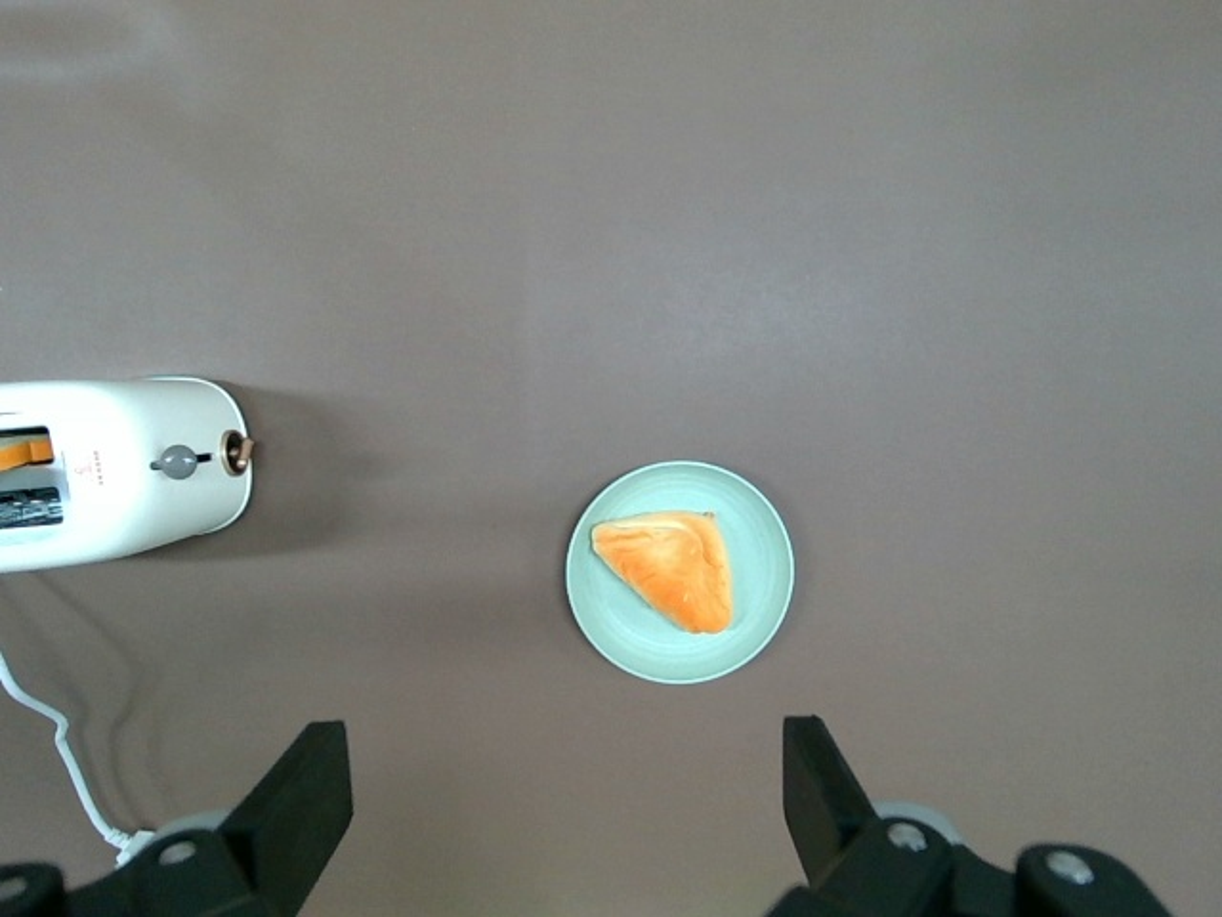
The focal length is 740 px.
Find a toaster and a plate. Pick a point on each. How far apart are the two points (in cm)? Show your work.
Toaster: pixel (115, 497), depth ≈ 49.5 cm
Plate: pixel (764, 574), depth ≈ 65.3 cm
Offset in the image plane ≈ 47.7 cm
Depth offset = 65.3 - 49.5 = 15.8 cm
Total distance = √(offset in the image plane² + depth offset²) = √(47.7² + 15.8²) = 50.2 cm
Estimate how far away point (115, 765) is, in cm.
67.6
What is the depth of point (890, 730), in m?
0.679
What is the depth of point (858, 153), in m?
0.635
